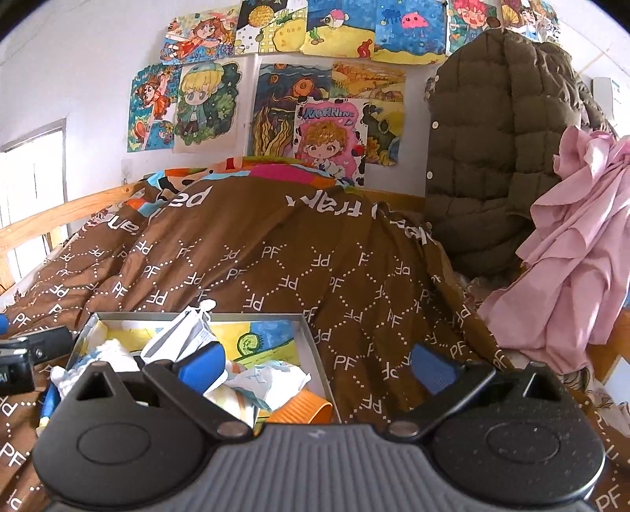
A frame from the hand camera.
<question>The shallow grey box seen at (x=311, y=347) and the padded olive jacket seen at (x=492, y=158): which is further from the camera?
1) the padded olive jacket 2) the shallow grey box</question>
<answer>1</answer>
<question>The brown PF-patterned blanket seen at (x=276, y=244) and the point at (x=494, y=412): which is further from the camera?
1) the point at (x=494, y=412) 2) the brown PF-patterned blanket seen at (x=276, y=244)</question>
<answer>2</answer>
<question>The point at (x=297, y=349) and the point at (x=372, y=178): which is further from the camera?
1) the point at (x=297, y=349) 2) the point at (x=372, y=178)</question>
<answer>2</answer>
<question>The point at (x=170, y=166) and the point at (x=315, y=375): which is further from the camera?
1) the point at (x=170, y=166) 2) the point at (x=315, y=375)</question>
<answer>1</answer>
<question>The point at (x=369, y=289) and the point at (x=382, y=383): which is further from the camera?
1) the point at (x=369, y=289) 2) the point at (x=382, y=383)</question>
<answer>1</answer>
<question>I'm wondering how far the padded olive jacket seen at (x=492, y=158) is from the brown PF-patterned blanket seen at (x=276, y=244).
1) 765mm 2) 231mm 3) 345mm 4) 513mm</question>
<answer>4</answer>
